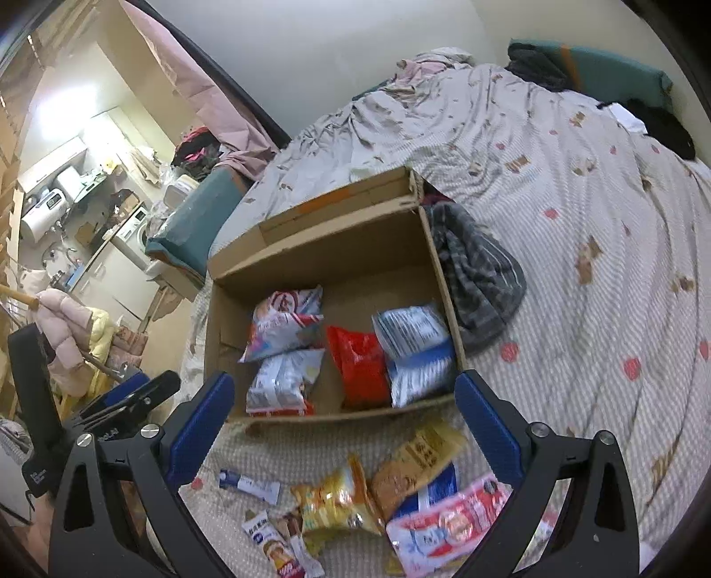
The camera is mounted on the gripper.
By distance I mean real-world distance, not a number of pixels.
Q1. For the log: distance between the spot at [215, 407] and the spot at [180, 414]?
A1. roughly 1.6 cm

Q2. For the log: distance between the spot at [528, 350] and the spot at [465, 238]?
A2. roughly 15.1 cm

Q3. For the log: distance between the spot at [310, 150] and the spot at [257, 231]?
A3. roughly 71.5 cm

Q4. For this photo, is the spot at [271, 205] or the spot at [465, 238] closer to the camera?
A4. the spot at [465, 238]

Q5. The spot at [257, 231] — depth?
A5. roughly 47.9 cm

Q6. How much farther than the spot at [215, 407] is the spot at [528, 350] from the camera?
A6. roughly 14.4 cm

